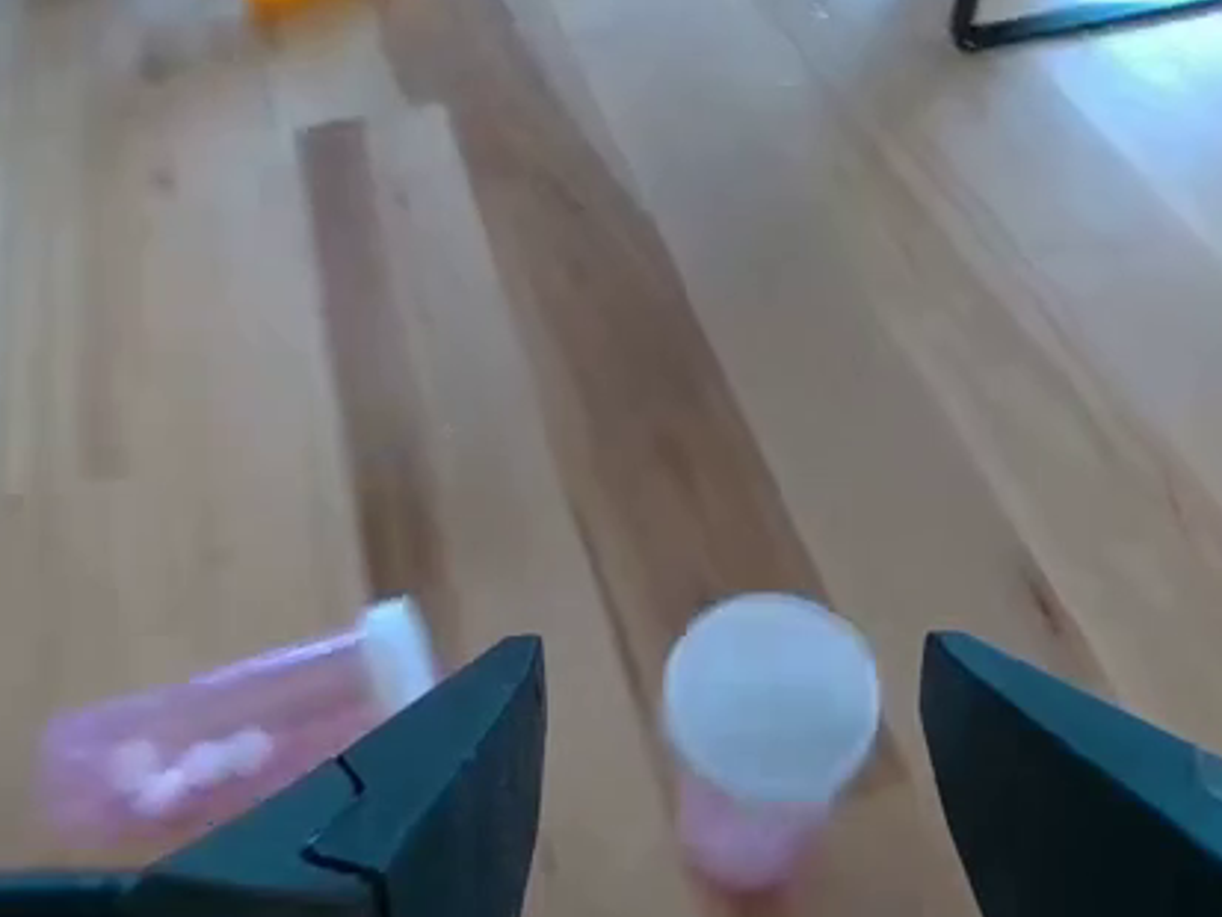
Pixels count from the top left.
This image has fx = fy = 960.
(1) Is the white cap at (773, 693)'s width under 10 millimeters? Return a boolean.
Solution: False
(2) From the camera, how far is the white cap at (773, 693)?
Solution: About 0.122 meters.
